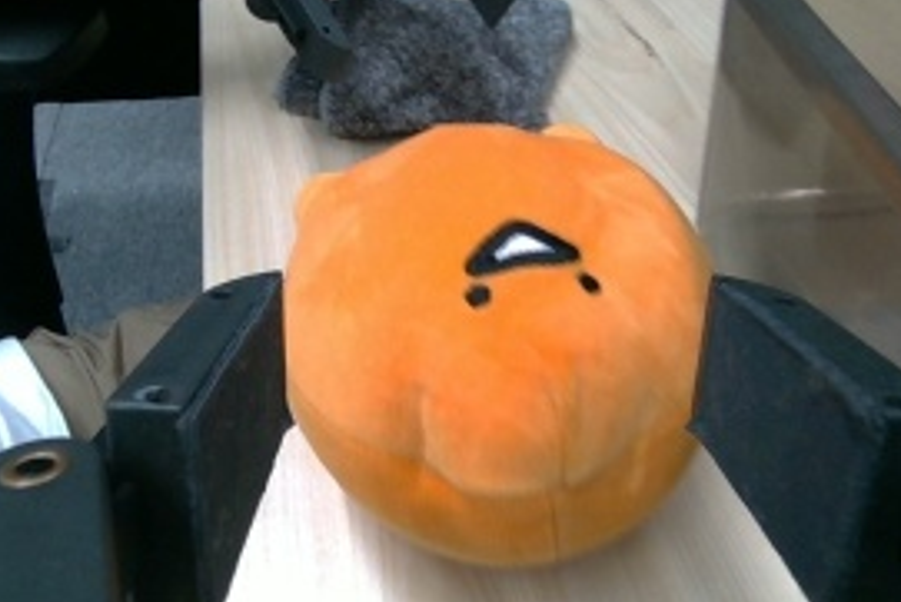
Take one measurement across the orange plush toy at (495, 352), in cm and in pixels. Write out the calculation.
Actual size ≈ 11.7 cm
Edge pixels: (488, 563), (503, 128)
Size in the image = √((503 - 488)² + (563 - 128)²) = 435 px
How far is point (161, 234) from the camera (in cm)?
133.2
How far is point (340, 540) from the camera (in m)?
0.230
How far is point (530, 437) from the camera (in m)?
0.155
